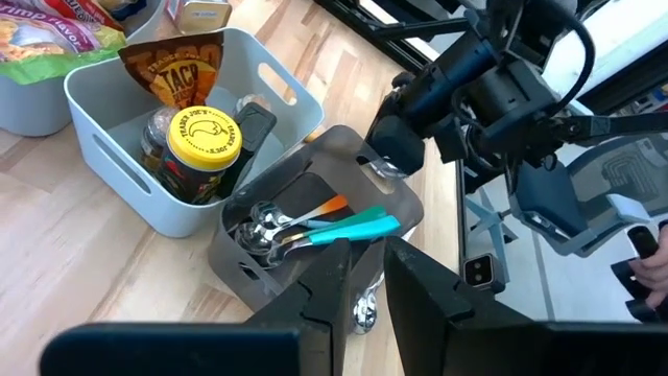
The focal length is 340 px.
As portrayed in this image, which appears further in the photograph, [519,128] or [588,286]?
[588,286]

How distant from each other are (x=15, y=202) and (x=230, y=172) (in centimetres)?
15.2

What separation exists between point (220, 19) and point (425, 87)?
10.72 inches

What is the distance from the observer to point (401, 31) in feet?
2.142

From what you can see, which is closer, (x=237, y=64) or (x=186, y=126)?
(x=186, y=126)

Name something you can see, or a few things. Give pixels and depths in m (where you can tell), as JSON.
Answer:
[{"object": "pale bin", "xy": [99, 116]}, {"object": "brown pouch", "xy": [175, 65], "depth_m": 0.272}]

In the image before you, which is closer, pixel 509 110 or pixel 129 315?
pixel 129 315

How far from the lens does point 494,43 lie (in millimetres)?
313

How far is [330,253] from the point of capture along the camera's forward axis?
0.092 meters

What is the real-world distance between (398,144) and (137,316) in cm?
27.1

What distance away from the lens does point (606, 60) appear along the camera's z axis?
352.7 centimetres

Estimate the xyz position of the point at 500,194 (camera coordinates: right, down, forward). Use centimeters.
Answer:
(97.0, 2.0, 200.0)

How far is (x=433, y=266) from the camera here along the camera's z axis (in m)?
0.081

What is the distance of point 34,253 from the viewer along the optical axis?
0.235m

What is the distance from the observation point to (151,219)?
27.6cm

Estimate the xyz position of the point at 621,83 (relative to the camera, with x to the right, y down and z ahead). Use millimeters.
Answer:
(2973, -1132, 3495)

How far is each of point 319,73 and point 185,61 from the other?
281mm

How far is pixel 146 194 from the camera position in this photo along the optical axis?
251 millimetres
